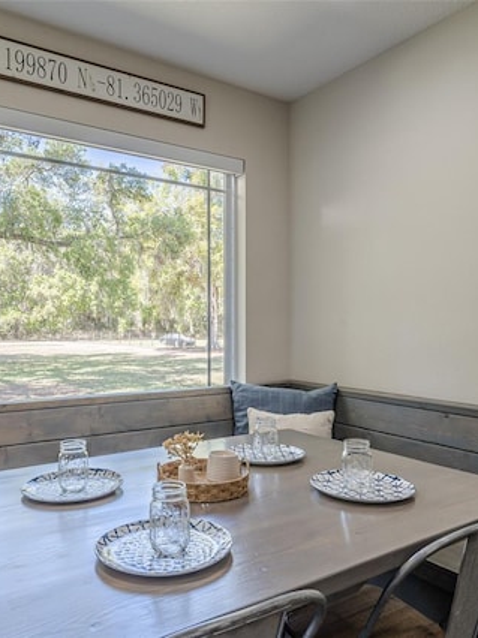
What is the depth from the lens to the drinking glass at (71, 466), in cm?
139.8
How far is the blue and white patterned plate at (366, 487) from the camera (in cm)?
138.4
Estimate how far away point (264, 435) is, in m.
1.74
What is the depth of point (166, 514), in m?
1.01
